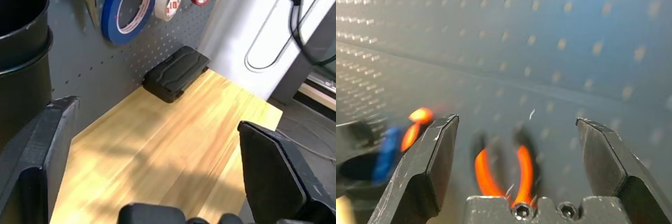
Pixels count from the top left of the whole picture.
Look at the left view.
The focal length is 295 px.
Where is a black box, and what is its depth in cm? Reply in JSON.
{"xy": [179, 71], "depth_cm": 67.5}
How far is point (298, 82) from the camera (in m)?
1.677
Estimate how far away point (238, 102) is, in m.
0.714
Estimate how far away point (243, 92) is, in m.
0.752
